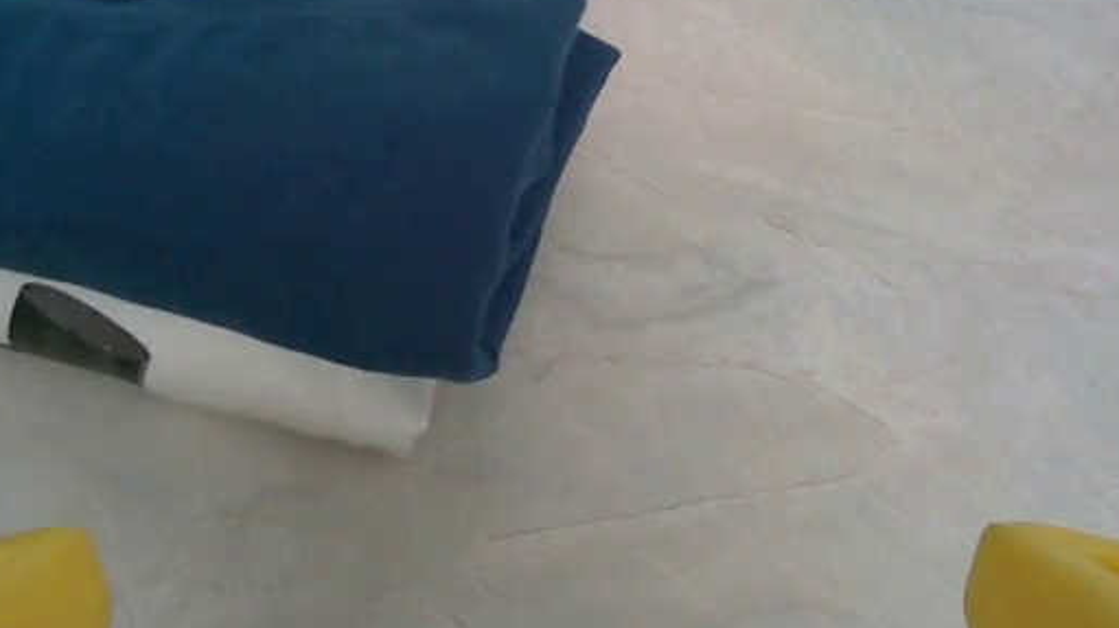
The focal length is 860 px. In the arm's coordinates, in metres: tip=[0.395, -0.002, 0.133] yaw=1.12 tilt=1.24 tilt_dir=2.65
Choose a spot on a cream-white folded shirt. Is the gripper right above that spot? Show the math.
Cream-white folded shirt: pixel (312, 397)
Going straight down, the gripper lands: below the image
Gap right in the image ≈ -0.043 m
Gap up in the image ≈ 0.079 m
Image right, in the arm's axes = (cos(yaw), sin(yaw)) = (cos(1.12), sin(1.12)) = (0.436, 0.900)
Image up, in the arm's axes = (-sin(yaw), cos(yaw)) = (-0.900, 0.436)
Move = gap right · image right + gap up · image up = -0.043 · (0.436, 0.900) + 0.079 · (-0.900, 0.436) = (-0.090, -0.004) m
Goal = tip + move = (0.395, -0.002) + (-0.090, -0.004) = (0.305, -0.006) m
Length of the move = √((-0.090)² + (-0.004)²) = 0.090 m
Lined up (within 0.02 m)? 0.090 ≥ 0.02, so no
